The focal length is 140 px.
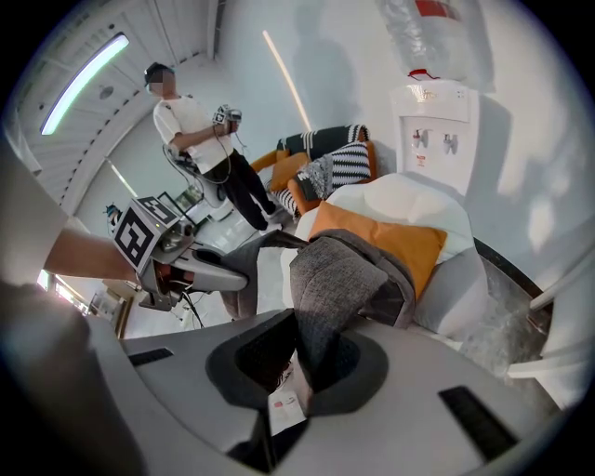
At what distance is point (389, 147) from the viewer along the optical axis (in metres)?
0.715

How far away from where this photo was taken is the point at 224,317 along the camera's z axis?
958 mm

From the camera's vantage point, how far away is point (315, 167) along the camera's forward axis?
0.709m

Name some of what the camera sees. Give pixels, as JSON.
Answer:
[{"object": "person", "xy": [200, 131]}]

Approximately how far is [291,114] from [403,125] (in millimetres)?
1409

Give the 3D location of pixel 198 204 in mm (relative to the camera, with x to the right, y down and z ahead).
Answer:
(-2112, -740, 2487)

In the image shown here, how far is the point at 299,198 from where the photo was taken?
773mm

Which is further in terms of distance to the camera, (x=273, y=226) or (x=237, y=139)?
(x=237, y=139)

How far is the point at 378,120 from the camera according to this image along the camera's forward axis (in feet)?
2.094

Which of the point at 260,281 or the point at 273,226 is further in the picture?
the point at 273,226

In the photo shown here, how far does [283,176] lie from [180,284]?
107.8 centimetres

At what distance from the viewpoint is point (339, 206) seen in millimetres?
641

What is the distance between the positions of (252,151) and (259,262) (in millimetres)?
2224

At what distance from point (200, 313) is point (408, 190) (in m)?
1.726

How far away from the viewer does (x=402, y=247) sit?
371mm

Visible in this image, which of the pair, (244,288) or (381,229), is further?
(381,229)

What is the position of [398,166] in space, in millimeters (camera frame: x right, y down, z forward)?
(412, -308, 485)

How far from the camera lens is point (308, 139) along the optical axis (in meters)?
1.250
